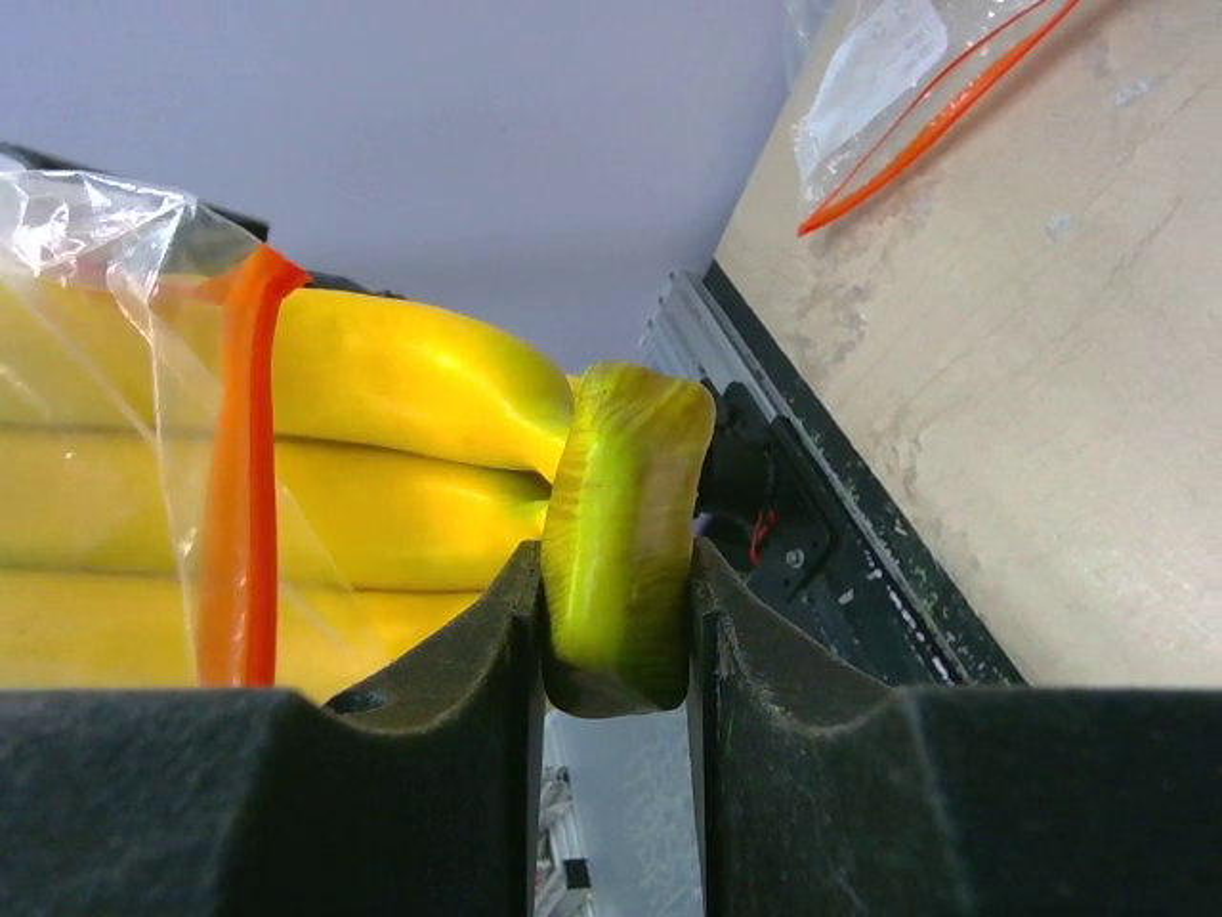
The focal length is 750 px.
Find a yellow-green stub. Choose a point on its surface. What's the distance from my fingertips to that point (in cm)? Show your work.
Where the fingertips would meet: pixel (617, 548), depth ~ 15.0 cm
Yellow-green stub: pixel (617, 530), depth ~ 11.7 cm
Forward = object depth - fingertip depth = 11.7 - 15.0 = -3.3 cm
Right of the fingertips ~ 0.0 cm
Down from the fingertips ~ -0.6 cm
Distance = sqrt(forward**2 + right**2 + down**2) = sqrt((-3.3)**2 + 0.0**2 + (-0.6)**2) = 3.4 cm
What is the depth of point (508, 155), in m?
0.67
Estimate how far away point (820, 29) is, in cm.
52.0
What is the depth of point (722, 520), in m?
0.61
